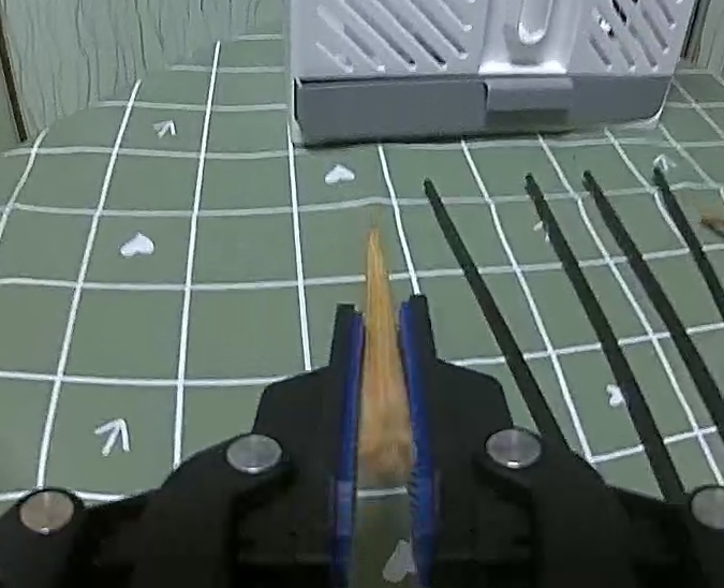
Operator: So which is further, the point at (x=132, y=563) or the table seen at (x=32, y=314)?
Robot: The table seen at (x=32, y=314).
Operator: how far is the point at (x=713, y=79) from the table seen at (x=32, y=314) in real life
Measure in centimeters. Round it.
Robot: 50 centimeters.
Operator: Depth reading at the point at (x=713, y=79) in centimeters? Round it.
Robot: 45 centimeters.
Operator: Please give distance of the point at (x=597, y=30) from the point at (x=637, y=224). Measure in centimeters. Round it.
Robot: 11 centimeters.
